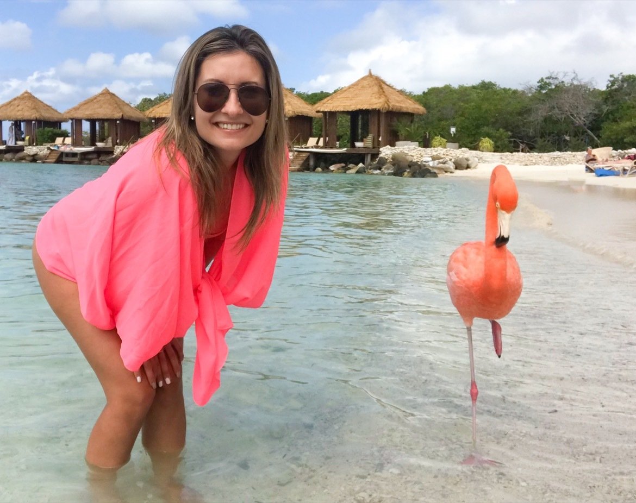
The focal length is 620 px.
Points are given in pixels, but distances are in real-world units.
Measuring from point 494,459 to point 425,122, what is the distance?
123 ft

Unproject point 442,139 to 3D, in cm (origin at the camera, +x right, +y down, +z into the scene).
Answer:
(688, -619, 3416)

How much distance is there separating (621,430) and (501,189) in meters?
1.20

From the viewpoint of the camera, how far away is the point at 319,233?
923 centimetres

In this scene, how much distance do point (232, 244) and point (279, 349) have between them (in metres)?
1.67

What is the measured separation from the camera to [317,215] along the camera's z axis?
11766 mm

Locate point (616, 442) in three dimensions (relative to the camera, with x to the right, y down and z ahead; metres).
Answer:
(1.23, 0.79, 2.54)

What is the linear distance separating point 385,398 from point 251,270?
1.12 metres

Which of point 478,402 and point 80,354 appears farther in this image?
point 80,354

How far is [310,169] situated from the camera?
3203cm

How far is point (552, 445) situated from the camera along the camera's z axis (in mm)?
2551

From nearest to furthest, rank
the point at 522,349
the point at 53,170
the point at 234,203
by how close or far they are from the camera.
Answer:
the point at 234,203 → the point at 522,349 → the point at 53,170

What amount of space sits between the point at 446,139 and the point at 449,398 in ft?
109

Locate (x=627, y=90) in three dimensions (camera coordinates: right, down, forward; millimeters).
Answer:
(16699, -8665, 33250)

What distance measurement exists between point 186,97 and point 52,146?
40726 mm

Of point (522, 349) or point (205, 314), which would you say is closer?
point (205, 314)

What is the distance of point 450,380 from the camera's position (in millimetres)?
3314

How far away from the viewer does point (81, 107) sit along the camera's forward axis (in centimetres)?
3812

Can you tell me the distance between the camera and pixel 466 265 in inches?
101

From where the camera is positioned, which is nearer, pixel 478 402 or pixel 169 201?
pixel 169 201

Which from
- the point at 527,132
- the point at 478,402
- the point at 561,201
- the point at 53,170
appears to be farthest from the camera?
the point at 527,132

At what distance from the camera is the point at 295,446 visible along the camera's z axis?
2.62 meters

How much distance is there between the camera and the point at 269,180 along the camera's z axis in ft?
7.43
